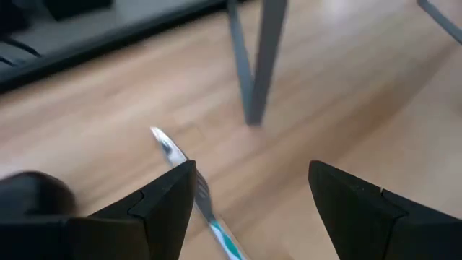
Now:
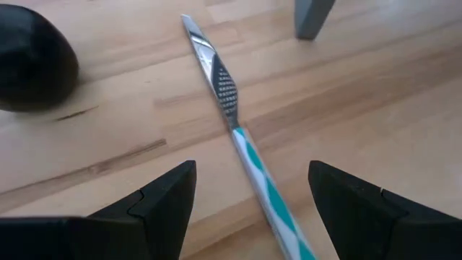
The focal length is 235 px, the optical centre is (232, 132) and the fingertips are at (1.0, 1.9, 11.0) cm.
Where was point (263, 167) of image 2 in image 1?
[240, 254]
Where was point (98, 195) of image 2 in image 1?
out of view
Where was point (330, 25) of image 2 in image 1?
[273, 105]
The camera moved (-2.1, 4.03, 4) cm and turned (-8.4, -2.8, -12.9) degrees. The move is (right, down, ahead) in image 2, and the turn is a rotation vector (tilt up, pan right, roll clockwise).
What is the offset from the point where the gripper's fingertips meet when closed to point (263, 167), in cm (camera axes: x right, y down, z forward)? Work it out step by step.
In image 1: (240, 254)
Lens distortion: small
With the camera's turn undone = (240, 254) rotated by (8.4, 2.8, 12.9) degrees = (229, 213)
Parallax in y = 213 - 167 = 46 px
Pixels from centre = 213 - 132 = 81 px
Depth = (focal length * move down - pixels from centre * move ahead) / parallax = (235 * 4.03 - 81 * 4) / 46 = (947.05 - 324) / 46 = 623.05 / 46 = 13.5 cm
Right of the camera = (x - centre x) * depth / focal length = (263 - 232) * 13.5 / 235 = 1.8 cm
Down from the camera = (y - centre y) * depth / focal length = (167 - 132) * 13.5 / 235 = 2.0 cm
From the fingertips = (right, down, depth) - fingertips = (1.8, 2.0, 13.5) - (1.0, 1.9, 11.0) = (0.8, 0.1, 2.5) cm
Is that point where the fingertips would close? no
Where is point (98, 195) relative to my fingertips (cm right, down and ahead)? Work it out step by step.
In image 1: out of view, so can't triangulate
Estimated depth: about 12.7 cm
Right of the camera: about -7.4 cm
Down from the camera: about 3.5 cm
From the fingertips = (right, down, depth) - fingertips = (-7.4, 3.5, 12.7) - (1.0, 1.9, 11.0) = (-8.4, 1.6, 1.7) cm
Is that point where the fingertips would close? no
